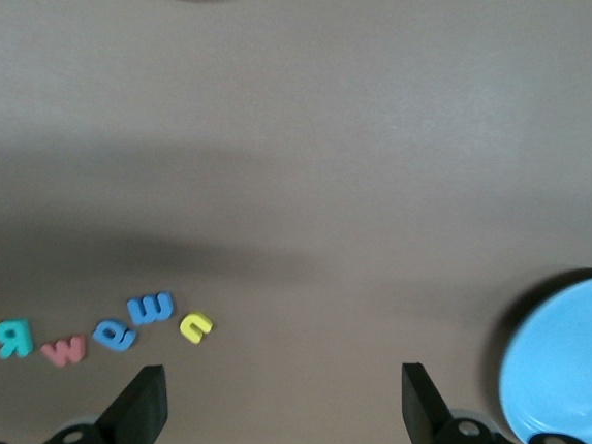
> the camera and the blue plate at column 583, row 373 less than 0.24 m apart?
no
> At what distance from the camera does the spot at pixel column 68, row 433 appear? Round it.
0.11 m
> For the log: distance between the spot at pixel column 132, row 253 and the blue plate at column 583, row 373? Round it.
0.44 m
> What depth does the camera see the spot at pixel column 106, row 223 at? Round it.
0.35 m
